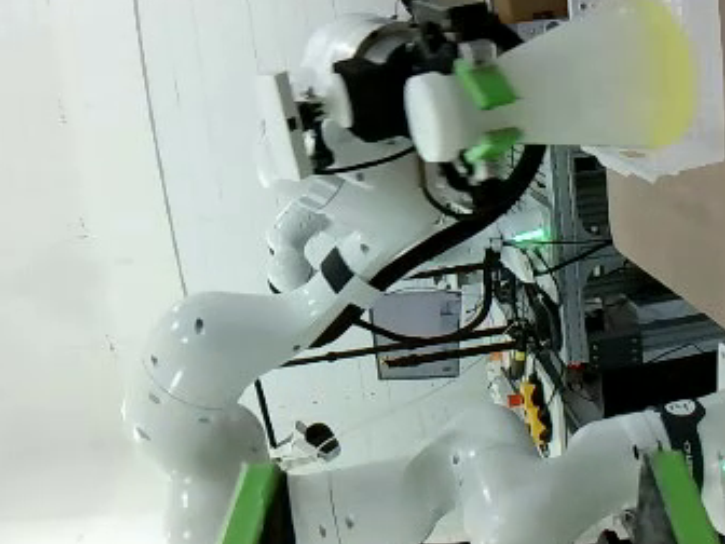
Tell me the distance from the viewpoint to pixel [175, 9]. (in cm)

Pixel [175, 9] appears at a camera distance of 386.9 centimeters.

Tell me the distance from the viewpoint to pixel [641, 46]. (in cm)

The range from the camera to pixel [641, 46] is 43.9 centimeters.

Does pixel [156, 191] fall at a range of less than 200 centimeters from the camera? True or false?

False.

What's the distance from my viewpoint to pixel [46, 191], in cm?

The camera sees pixel [46, 191] at a depth of 407.4 centimeters.

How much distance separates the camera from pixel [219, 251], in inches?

Pixel [219, 251] is at a depth of 168.0 inches.

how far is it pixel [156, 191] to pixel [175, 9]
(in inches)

Measured in 3D, the distance from pixel [156, 191] to pixel [175, 9] is 38.3 inches.

